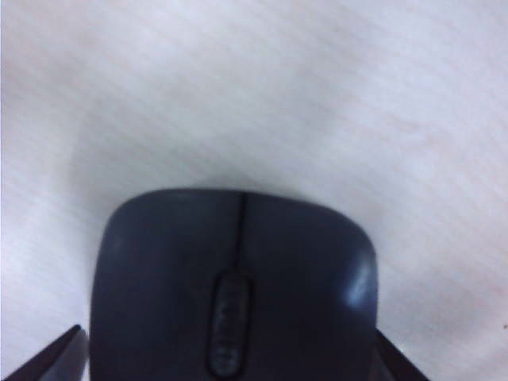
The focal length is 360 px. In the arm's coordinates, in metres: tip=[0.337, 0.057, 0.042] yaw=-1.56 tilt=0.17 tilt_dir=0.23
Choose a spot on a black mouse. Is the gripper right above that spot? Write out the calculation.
Black mouse: at (231, 294)
Going straight down, the gripper lands at: (224, 329)
Error right in the image ≈ 0.002 m
Error up in the image ≈ 0.015 m
Image right, in the arm's axes = (cos(yaw), sin(yaw)) = (cos(-1.56), sin(-1.56)) = (0.011, -1.000)
Image up, in the arm's axes = (-sin(yaw), cos(yaw)) = (1.000, 0.011)
Move = error right · image right + error up · image up = 0.002 · (0.011, -1.000) + 0.015 · (1.000, 0.011) = (0.015, -0.002) m
Target = tip + move = (0.337, 0.057) + (0.015, -0.002) = (0.352, 0.055) m
Length of the move = √(0.015² + (-0.002)²) = 0.015 m
Lined up (within 0.02 m)? 0.015 < 0.02, so yes
